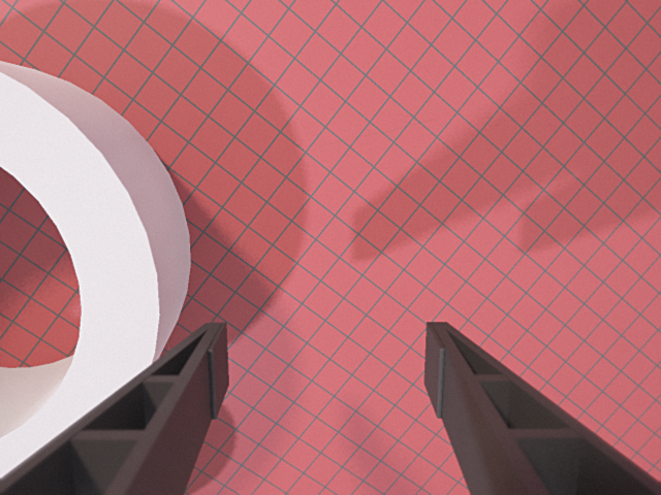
Current distance from fingertips to the point at x=217, y=31? Report lengths in mm. No need to be exact.
Answer:
98 mm.
Current distance from fingertips to the point at x=366, y=333? Report lengths in mm. No need to be exact.
Answer:
60 mm.
Current distance from fingertips to the point at x=352, y=392? Report lengths in mm. No need to be exact.
Answer:
68 mm.
